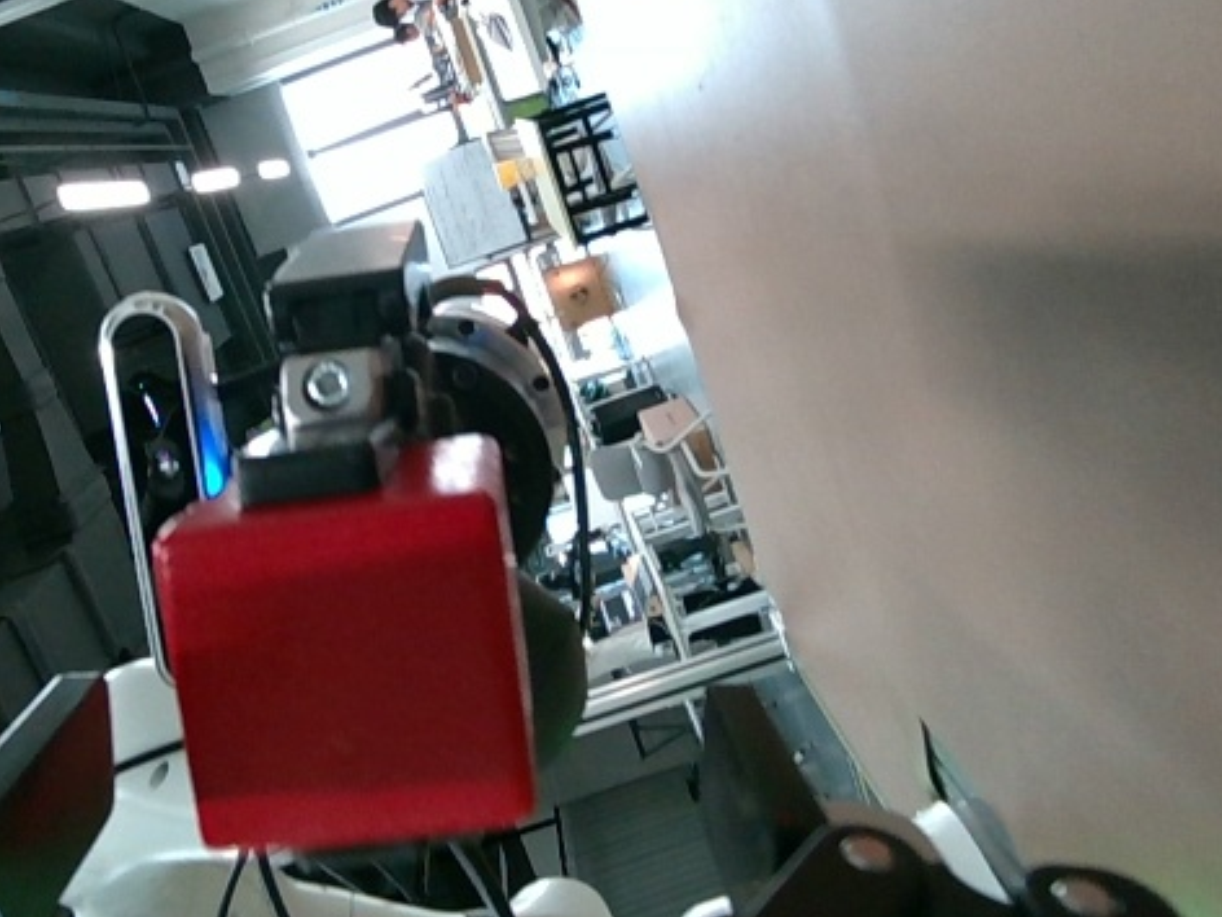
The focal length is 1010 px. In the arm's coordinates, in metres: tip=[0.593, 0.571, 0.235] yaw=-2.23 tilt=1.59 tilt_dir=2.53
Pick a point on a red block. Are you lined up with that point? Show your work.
Red block: at (340, 628)
Where the gripper would land if lowered straight down: right of the picture
Offset right in the picture ≈ 0.003 m
Offset up in the picture ≈ -0.050 m
Picture right, in the arm's axes = (cos(yaw), sin(yaw)) = (cos(-2.23), sin(-2.23)) = (-0.612, -0.790)
Picture up, in the arm's axes = (-sin(yaw), cos(yaw)) = (0.790, -0.612)
Move = offset right × picture right + offset up × picture up = 0.003 × (-0.612, -0.790) + (-0.050) × (0.790, -0.612) = (-0.041, 0.028) m
Goal = tip + move = (0.593, 0.571) + (-0.041, 0.028) = (0.552, 0.599) m
Length of the move = √((-0.041)² + 0.028²) = 0.050 m
Lined up (within 0.02 m)? 0.050 ≥ 0.02, so no
